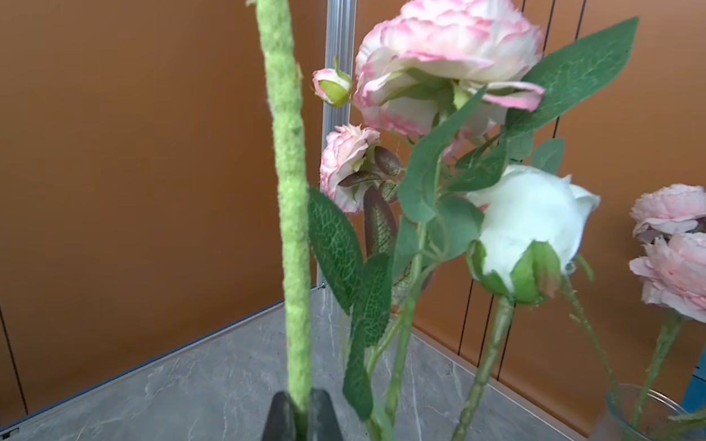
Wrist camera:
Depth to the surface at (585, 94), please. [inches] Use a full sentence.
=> The surface at (585, 94) has a depth from the camera of 5.6 in.
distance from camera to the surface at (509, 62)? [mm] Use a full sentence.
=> The distance from the camera to the surface at (509, 62) is 151 mm.
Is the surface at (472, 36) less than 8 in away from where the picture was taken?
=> yes
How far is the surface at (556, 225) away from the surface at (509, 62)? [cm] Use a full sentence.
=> Measured in 3D, the distance from the surface at (556, 225) to the surface at (509, 62) is 6.6 cm.
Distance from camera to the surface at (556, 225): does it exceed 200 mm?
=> no
